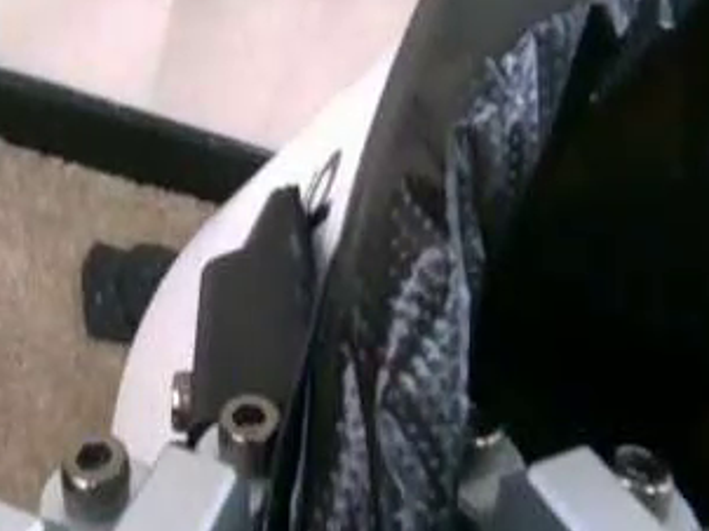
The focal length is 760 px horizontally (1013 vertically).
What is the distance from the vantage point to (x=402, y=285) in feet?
0.294

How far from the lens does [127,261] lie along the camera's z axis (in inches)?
21.23

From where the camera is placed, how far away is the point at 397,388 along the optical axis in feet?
0.287

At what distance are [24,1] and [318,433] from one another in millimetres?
450

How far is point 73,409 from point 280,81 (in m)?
0.228

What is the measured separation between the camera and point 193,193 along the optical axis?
593mm

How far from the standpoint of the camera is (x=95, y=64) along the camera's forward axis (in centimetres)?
50.6

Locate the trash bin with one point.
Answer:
(346, 128)

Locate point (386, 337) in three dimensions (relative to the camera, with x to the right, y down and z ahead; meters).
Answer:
(0.003, 0.006, 0.088)

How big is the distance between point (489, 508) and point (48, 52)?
0.475 metres

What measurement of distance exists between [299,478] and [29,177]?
492 mm

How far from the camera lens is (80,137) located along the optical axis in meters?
0.534

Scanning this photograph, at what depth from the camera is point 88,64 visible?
505 millimetres

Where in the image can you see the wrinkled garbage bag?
(628, 142)

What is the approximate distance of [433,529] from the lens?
88 mm

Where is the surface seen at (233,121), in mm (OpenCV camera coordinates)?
(-92, -82, 567)
